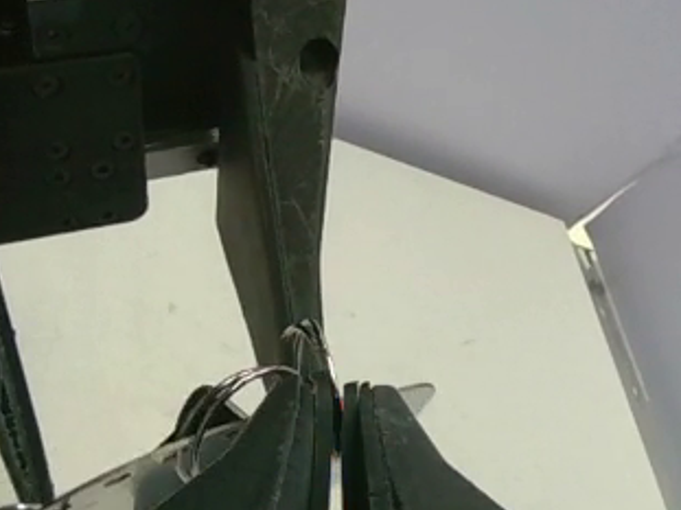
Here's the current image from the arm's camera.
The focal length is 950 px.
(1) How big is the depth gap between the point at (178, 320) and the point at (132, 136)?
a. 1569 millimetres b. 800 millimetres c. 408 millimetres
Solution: c. 408 millimetres
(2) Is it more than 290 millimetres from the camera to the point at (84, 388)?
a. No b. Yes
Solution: b. Yes
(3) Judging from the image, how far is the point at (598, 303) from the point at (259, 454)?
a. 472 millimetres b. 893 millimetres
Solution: b. 893 millimetres
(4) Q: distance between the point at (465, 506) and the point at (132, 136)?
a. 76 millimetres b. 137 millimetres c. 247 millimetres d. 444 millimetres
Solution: b. 137 millimetres
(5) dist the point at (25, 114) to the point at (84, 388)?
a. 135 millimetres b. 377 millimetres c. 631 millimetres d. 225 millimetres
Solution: b. 377 millimetres
